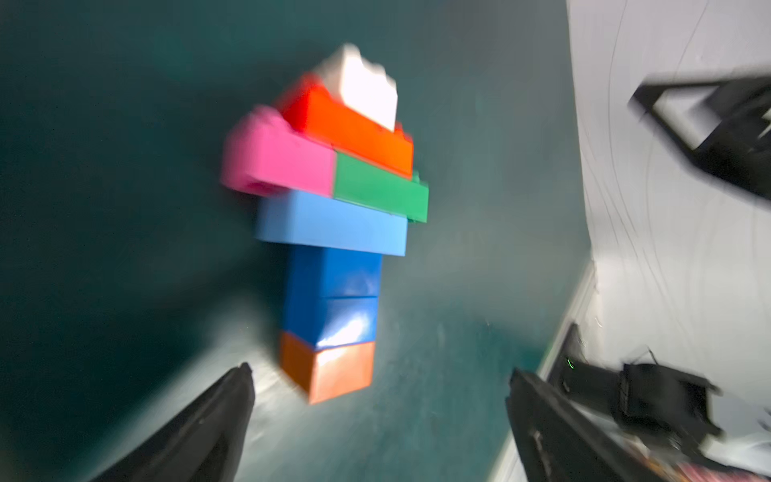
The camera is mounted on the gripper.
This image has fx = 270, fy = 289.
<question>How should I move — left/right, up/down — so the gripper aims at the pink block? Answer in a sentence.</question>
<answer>4 centimeters left and 7 centimeters up should do it.</answer>
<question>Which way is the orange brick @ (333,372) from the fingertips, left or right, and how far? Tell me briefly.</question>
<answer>2 centimeters left or so.</answer>
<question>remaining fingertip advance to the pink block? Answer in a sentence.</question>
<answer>I'd say 3 centimeters.</answer>
